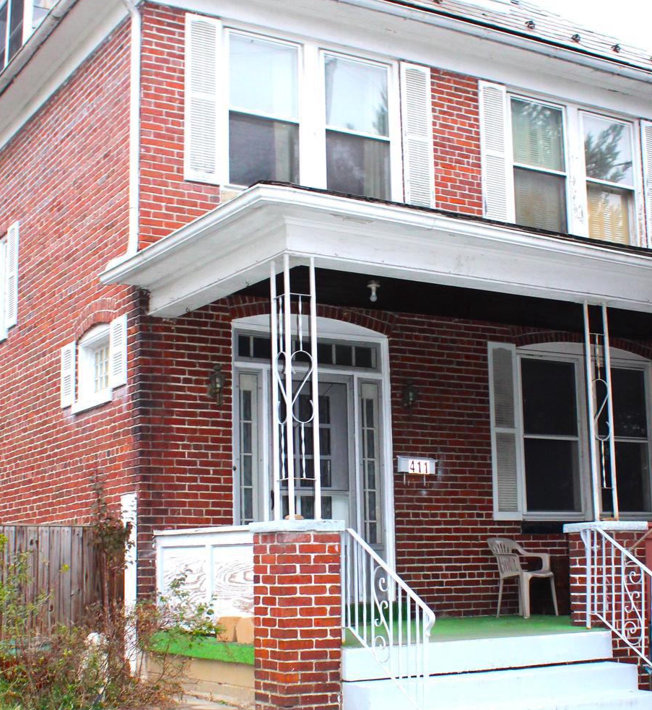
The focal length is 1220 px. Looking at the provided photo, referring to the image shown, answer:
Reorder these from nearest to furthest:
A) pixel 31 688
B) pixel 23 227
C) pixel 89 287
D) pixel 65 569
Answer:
1. pixel 31 688
2. pixel 65 569
3. pixel 89 287
4. pixel 23 227

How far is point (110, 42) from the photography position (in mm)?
11476

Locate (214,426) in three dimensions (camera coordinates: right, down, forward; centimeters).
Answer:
(-96, 61, 1057)

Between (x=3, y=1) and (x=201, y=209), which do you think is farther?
(x=3, y=1)

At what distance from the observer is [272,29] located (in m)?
11.4

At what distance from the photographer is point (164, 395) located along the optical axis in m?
10.4

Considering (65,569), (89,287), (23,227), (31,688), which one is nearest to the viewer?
(31,688)

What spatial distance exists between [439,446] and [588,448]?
1.90 metres

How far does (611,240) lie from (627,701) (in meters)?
5.74

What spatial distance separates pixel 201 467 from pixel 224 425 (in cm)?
42

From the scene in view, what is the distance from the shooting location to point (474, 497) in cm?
1213

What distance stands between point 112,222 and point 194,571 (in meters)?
3.35

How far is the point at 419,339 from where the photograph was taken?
1200 cm

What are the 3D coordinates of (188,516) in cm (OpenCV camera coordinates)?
(-115, 135, 1032)

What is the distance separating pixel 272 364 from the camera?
9.26m

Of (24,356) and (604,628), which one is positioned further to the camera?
(24,356)

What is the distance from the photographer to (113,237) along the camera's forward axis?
11.0 metres

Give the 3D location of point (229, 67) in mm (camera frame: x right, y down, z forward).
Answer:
(-891, -2647, 11211)

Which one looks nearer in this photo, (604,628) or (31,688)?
(31,688)

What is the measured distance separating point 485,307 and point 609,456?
180 centimetres

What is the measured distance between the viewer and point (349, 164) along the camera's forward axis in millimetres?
11731

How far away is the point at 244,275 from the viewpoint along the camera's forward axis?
30.3 ft

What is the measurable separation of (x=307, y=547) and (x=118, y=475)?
279 centimetres
